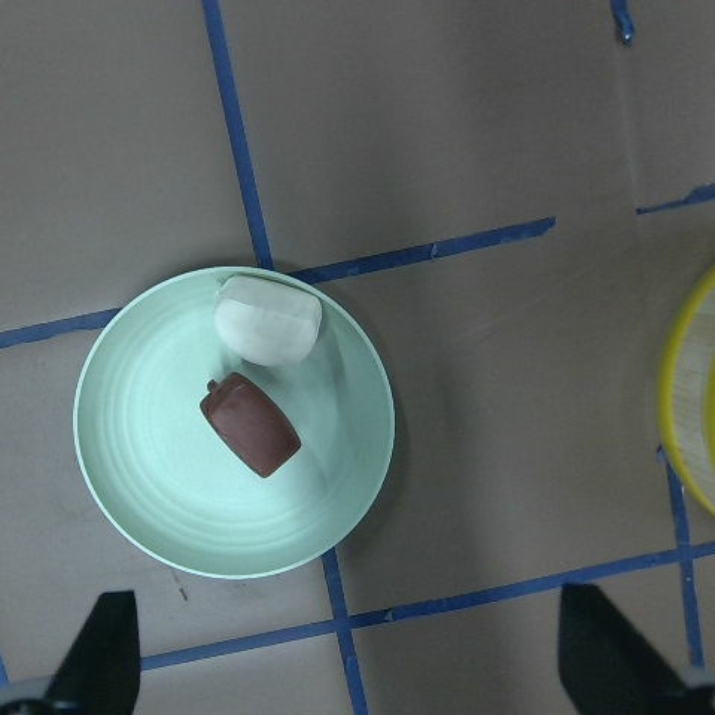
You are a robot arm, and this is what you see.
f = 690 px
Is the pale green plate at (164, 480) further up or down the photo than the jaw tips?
up

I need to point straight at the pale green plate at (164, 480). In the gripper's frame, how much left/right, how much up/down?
left 9.8 centimetres, down 5.5 centimetres

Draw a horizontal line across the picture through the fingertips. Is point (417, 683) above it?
no

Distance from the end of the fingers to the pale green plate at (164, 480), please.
31.2 centimetres

